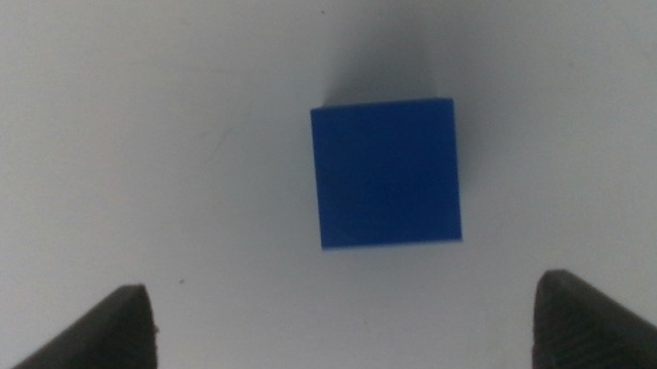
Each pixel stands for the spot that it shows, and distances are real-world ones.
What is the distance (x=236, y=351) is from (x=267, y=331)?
0.63 inches

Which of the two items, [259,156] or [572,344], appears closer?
[572,344]

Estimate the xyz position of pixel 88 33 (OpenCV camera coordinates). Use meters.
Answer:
(-0.095, -0.060, 0.248)

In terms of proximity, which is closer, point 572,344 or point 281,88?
point 572,344

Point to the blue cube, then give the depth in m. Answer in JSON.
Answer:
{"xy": [387, 175], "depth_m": 0.199}

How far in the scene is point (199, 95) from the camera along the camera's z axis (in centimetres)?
24.9

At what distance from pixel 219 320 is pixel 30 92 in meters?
0.119

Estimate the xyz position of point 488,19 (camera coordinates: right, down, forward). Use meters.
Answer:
(0.062, -0.064, 0.243)

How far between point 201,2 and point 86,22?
4.7 cm

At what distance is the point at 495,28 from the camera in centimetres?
24.3

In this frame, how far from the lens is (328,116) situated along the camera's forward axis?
0.666ft

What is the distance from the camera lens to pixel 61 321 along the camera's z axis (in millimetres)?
266

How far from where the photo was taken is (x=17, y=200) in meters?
0.256

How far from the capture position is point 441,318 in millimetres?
255

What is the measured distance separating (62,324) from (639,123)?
0.249 m

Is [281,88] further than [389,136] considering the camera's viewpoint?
Yes

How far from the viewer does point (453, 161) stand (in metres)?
0.199

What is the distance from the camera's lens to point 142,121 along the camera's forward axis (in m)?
0.251
